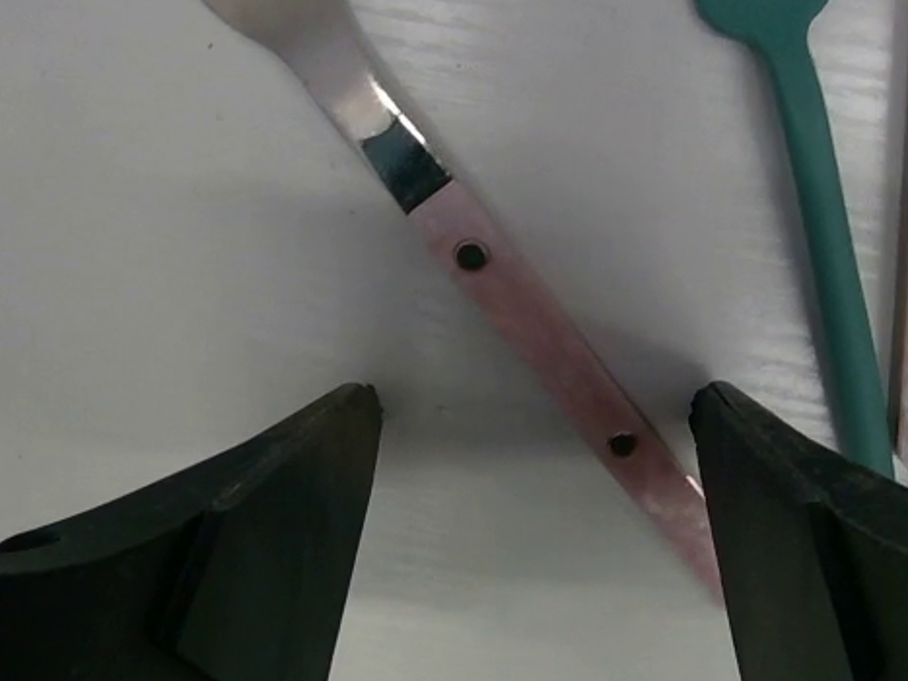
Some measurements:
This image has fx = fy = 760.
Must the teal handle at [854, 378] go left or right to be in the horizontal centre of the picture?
left
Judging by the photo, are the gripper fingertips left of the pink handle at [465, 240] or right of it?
right
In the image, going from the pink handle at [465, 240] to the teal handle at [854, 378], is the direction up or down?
down
